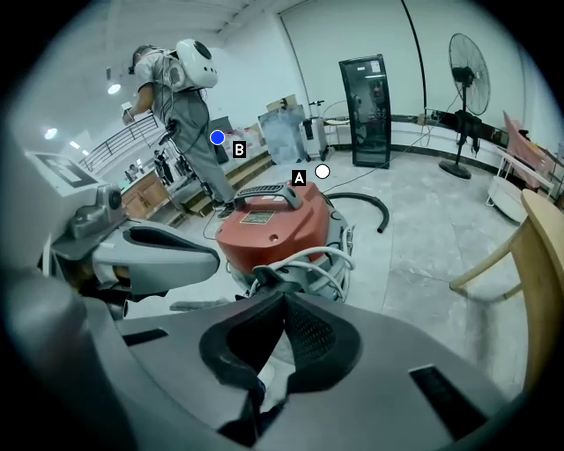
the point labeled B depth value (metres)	2.08
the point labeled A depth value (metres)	1.40
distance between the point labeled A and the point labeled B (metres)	2.13
